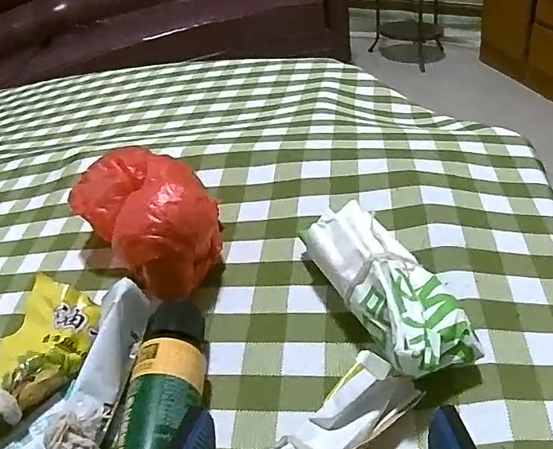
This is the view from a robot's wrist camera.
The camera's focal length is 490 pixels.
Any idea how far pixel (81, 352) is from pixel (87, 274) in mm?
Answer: I'd say 64 mm.
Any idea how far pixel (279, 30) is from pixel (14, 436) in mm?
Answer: I'd say 1843 mm.
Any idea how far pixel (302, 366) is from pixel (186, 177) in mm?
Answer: I'd say 89 mm.
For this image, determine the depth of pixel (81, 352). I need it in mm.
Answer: Pixel (81, 352) sits about 160 mm away.
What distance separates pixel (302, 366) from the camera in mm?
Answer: Maybe 158 mm.
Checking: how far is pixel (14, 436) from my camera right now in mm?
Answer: Close to 133 mm.
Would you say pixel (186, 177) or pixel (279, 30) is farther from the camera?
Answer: That's pixel (279, 30).
